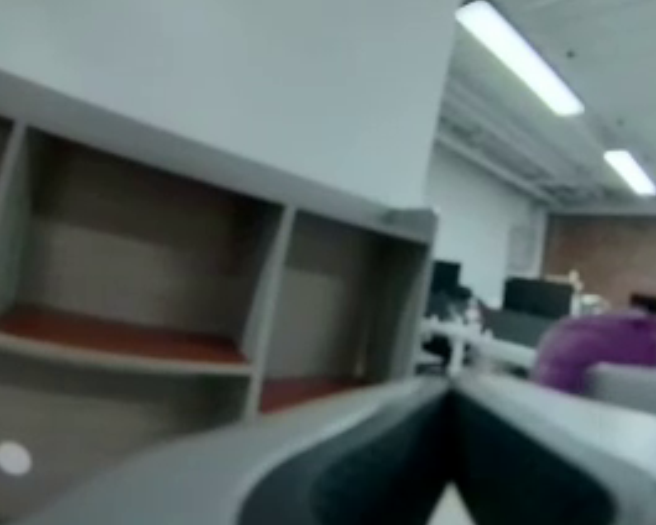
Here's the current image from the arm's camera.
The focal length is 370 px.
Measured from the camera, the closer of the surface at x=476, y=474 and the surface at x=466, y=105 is the surface at x=476, y=474.
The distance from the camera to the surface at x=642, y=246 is 3.70 m.
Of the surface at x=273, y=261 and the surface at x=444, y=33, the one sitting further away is the surface at x=444, y=33.
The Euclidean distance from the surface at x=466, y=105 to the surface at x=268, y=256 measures 2.89 m.
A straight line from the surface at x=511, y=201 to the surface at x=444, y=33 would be 4.45 m long.
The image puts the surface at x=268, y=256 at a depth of 0.48 m.
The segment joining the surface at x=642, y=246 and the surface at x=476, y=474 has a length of 5.34 m.
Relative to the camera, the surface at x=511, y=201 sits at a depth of 4.57 m.
